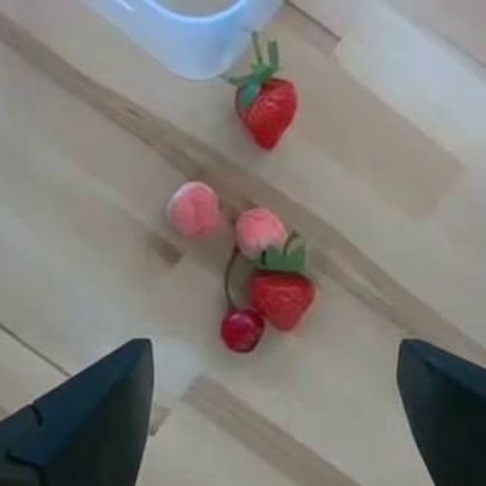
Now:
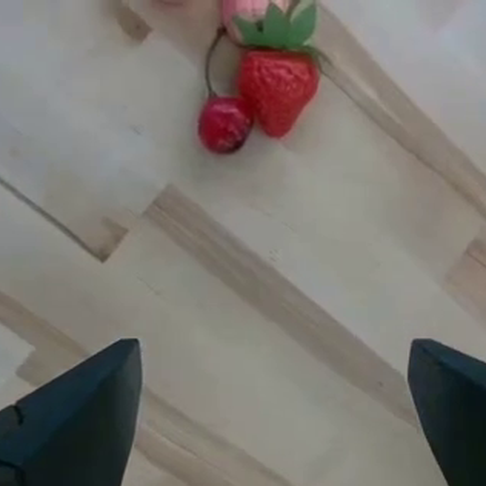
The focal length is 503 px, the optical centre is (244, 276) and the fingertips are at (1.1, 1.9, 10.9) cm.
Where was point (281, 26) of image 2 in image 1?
[279, 258]
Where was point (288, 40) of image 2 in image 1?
[285, 267]
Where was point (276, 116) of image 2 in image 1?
[282, 320]
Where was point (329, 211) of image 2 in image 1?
[335, 384]
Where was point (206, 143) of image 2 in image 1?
[228, 345]
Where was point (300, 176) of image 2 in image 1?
[310, 357]
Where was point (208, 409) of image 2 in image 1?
out of view
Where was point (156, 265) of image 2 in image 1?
[193, 437]
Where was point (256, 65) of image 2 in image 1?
[261, 289]
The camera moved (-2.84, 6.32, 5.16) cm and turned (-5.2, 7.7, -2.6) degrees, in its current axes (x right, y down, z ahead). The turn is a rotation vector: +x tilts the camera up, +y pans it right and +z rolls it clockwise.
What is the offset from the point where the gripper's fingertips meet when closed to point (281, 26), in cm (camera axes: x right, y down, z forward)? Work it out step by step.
Match in image 1: (279, 258)
Lens distortion: small
Without the rotation = (279, 258) rotated by (5.2, -7.7, 2.6) degrees = (213, 212)
Disparity in y = 212 - 26 = 186 px
Pixels from centre = 212 - 276 = -64 px
Depth = (focal length × move down - pixels from centre × move ahead) / disparity = (503 × 6.32 - (-64) × 5.16) / 186 = (3178.96 - (-330.24)) / 186 = 3509.2 / 186 = 18.9 cm
Right of the camera = (x - centre x) × depth / focal length = (281 - 244) × 18.9 / 503 = 1.4 cm
Down from the camera = (y - centre y) × depth / focal length = (26 - 276) × 18.9 / 503 = -9.4 cm
From the fingertips = (right, down, depth) - fingertips = (1.4, -9.4, 18.9) - (1.1, 1.9, 10.9) = (0.3, -11.3, 8.0) cm
Between the fingers? no
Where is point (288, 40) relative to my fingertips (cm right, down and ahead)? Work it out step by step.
Match in image 1: (285, 267)
Lens distortion: small
Without the rotation = (285, 267) rotated by (5.2, -7.7, 2.6) degrees = (219, 221)
Disparity in y = 221 - 40 = 181 px
Pixels from centre = 221 - 276 = -55 px
Depth = (focal length × move down - pixels from centre × move ahead) / disparity = (503 × 6.32 - (-55) × 5.16) / 181 = (3178.96 - (-283.8)) / 181 = 3462.76 / 181 = 19.1 cm
Right of the camera = (x - centre x) × depth / focal length = (288 - 244) × 19.1 / 503 = 1.7 cm
Down from the camera = (y - centre y) × depth / focal length = (40 - 276) × 19.1 / 503 = -9.0 cm
From the fingertips = (right, down, depth) - fingertips = (1.7, -9.0, 19.1) - (1.1, 1.9, 10.9) = (0.6, -10.9, 8.2) cm
Between the fingers? no
